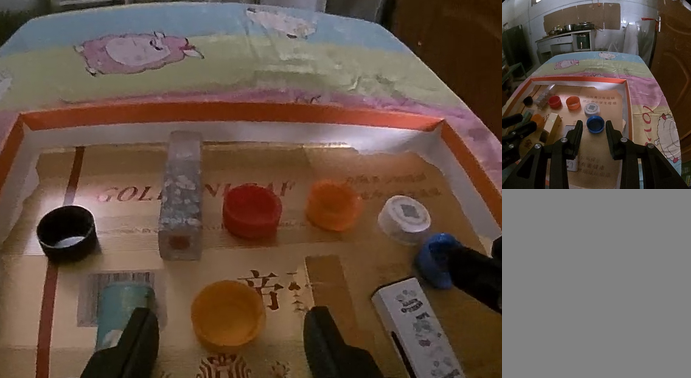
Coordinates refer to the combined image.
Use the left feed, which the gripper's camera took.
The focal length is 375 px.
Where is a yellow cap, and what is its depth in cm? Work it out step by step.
Position in the image: (228, 313)
Edge pixels: (190, 316), (265, 316)
Apparent span = 265 - 190 = 75 px
Physical span ≈ 3.1 cm
Distance = focal length · physical span / apparent span = 375 · 3.1 / 75 = 15.5 cm
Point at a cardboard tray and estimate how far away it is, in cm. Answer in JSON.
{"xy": [25, 170], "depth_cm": 20.2}
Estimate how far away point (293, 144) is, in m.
0.24
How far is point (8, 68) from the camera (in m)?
0.31
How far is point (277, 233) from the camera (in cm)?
19.2
